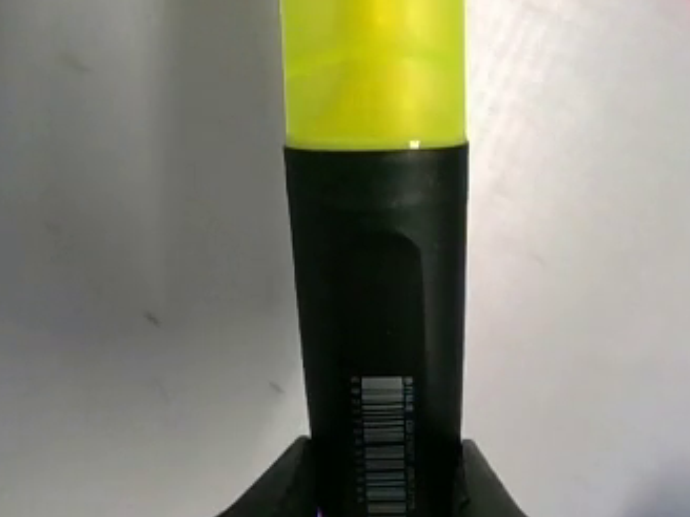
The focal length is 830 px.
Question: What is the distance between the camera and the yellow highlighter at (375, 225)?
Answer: 0.120 metres

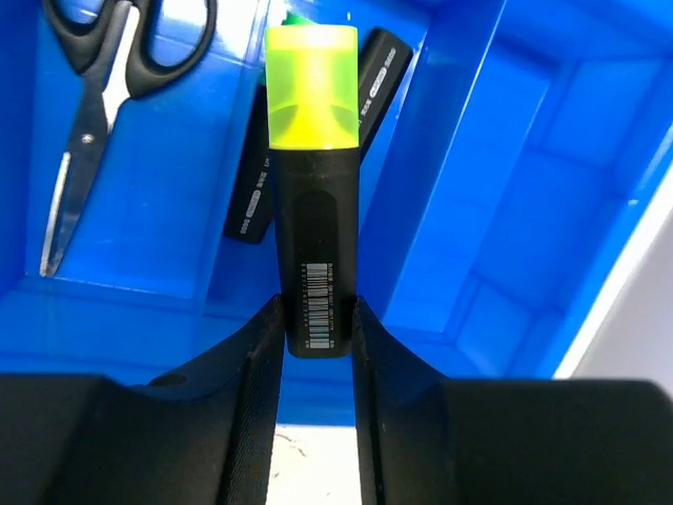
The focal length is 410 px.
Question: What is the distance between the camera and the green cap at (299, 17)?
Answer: 0.175 metres

